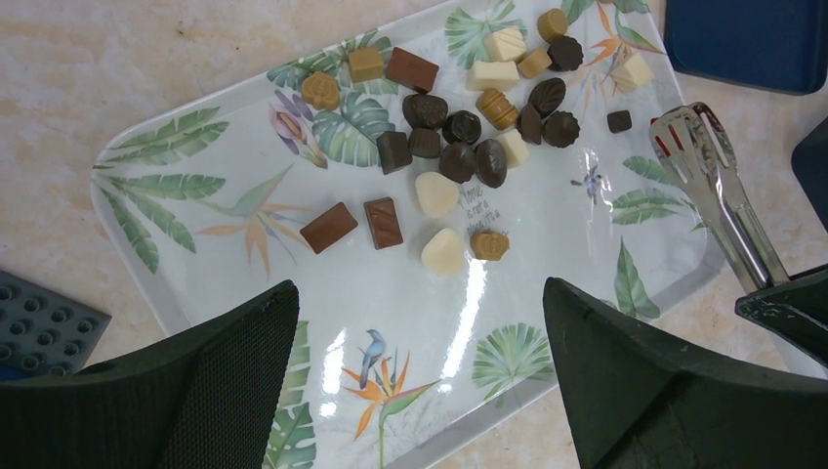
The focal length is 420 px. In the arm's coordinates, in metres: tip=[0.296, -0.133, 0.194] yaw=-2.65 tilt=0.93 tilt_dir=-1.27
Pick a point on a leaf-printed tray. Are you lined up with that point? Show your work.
Leaf-printed tray: at (421, 346)
Where the gripper would land if it went straight down: (362, 268)
Gap right in the picture ≈ 0.046 m
Gap up in the picture ≈ -0.060 m
Picture right, in the arm's axes = (cos(yaw), sin(yaw)) = (cos(-2.65), sin(-2.65)) = (-0.882, -0.472)
Picture up, in the arm's axes = (-sin(yaw), cos(yaw)) = (0.472, -0.882)
Move = gap right × picture right + gap up × picture up = 0.046 × (-0.882, -0.472) + (-0.060) × (0.472, -0.882) = (-0.069, 0.031) m
Target = tip + move = (0.296, -0.133) + (-0.069, 0.031) = (0.227, -0.102) m
Distance to move = √((-0.069)² + 0.031²) = 0.076 m
Lined up (within 0.02 m)? 0.076 ≥ 0.02, so no
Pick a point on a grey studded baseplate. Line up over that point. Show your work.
Grey studded baseplate: at (53, 327)
Where the gripper would land if it went straight down: (362, 268)
Gap right in the picture ≈ -0.197 m
Gap up in the picture ≈ -0.037 m
Picture right, in the arm's axes = (cos(yaw), sin(yaw)) = (cos(-2.65), sin(-2.65)) = (-0.882, -0.472)
Picture up, in the arm's axes = (-sin(yaw), cos(yaw)) = (0.472, -0.882)
Move = gap right × picture right + gap up × picture up = -0.197 × (-0.882, -0.472) + (-0.037) × (0.472, -0.882) = (0.156, 0.126) m
Target = tip + move = (0.296, -0.133) + (0.156, 0.126) = (0.452, -0.007) m
Distance to move = √(0.156² + 0.126²) = 0.201 m
Lined up before the move (within 0.02 m)? 0.201 ≥ 0.02, so no
